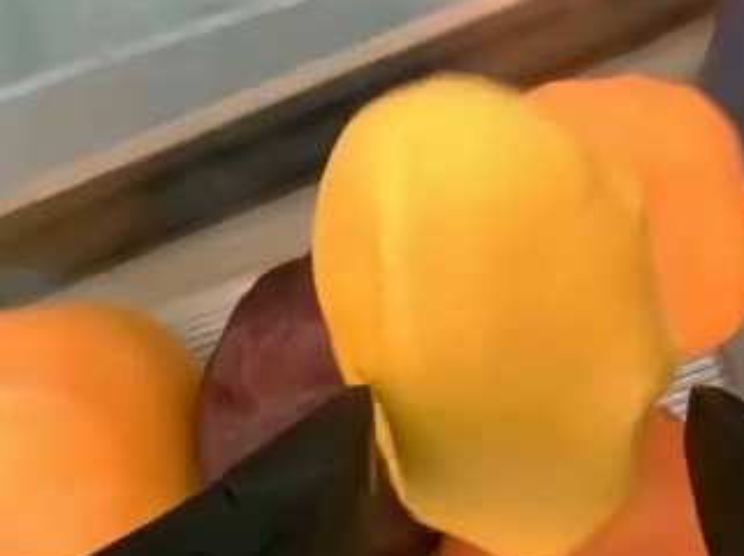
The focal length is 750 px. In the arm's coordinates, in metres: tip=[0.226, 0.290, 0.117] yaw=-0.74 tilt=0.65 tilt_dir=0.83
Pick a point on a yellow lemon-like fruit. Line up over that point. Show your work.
Yellow lemon-like fruit: at (492, 318)
Spot straight below the gripper: (521, 422)
Error right in the image ≈ -0.004 m
Error up in the image ≈ 0.012 m
Image right, in the arm's axes = (cos(yaw), sin(yaw)) = (cos(-0.74), sin(-0.74)) = (0.738, -0.674)
Image up, in the arm's axes = (-sin(yaw), cos(yaw)) = (0.674, 0.738)
Move = error right * image right + error up * image up = -0.004 * (0.738, -0.674) + 0.012 * (0.674, 0.738) = (0.005, 0.012) m
Target = tip + move = (0.226, 0.290) + (0.005, 0.012) = (0.231, 0.302) m
Length of the move = sqrt(0.005^2 + 0.012^2) = 0.013 m
Already lined up (within 0.02 m)? 0.013 < 0.02, so yes
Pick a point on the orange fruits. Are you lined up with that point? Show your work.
Orange fruits: at (17, 434)
Spot straight below the gripper: (521, 422)
Error right in the image ≈ -0.098 m
Error up in the image ≈ 0.002 m
Image right, in the arm's axes = (cos(yaw), sin(yaw)) = (cos(-0.74), sin(-0.74)) = (0.738, -0.674)
Image up, in the arm's axes = (-sin(yaw), cos(yaw)) = (0.674, 0.738)
Move = error right * image right + error up * image up = -0.098 * (0.738, -0.674) + 0.002 * (0.674, 0.738) = (-0.071, 0.068) m
Target = tip + move = (0.226, 0.290) + (-0.071, 0.068) = (0.155, 0.358) m
Length of the move = sqrt((-0.071)^2 + 0.068^2) = 0.098 m
Lined up (within 0.02 m)? 0.098 >= 0.02, so no
